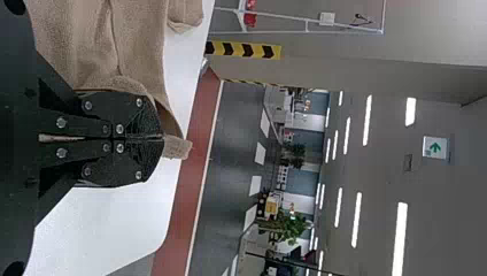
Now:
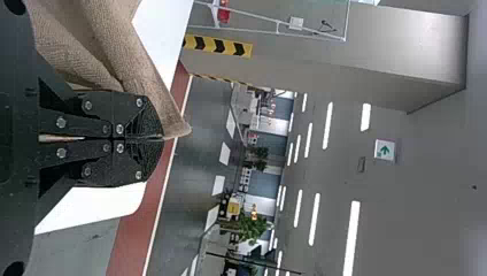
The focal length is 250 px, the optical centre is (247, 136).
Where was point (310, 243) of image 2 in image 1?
[353, 244]
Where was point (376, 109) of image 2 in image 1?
[422, 103]
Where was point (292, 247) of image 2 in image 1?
[333, 248]
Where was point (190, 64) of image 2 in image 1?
[220, 70]
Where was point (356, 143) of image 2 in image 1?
[401, 139]
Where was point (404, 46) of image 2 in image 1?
[456, 31]
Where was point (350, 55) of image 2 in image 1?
[390, 48]
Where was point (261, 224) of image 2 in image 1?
[300, 224]
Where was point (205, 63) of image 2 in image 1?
[234, 68]
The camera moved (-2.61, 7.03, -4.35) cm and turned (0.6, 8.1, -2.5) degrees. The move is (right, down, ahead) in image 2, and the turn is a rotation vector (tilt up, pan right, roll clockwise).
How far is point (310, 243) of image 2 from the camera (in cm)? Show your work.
Same point in image 1: (353, 244)
Lens distortion: small
With the camera's turn undone = (353, 244) rotated by (-0.6, -8.1, 2.5) degrees = (309, 246)
Shift in y = 246 - 243 = 3 px, too small to triangulate
Estimated depth: about 612.6 cm
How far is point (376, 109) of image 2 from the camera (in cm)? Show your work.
Same point in image 1: (422, 103)
Lens distortion: small
With the camera's turn undone = (422, 103) rotated by (-0.6, -8.1, 2.5) degrees = (375, 115)
Shift in y = 115 - 109 = 6 px, too small to triangulate
Estimated depth: about 382.7 cm
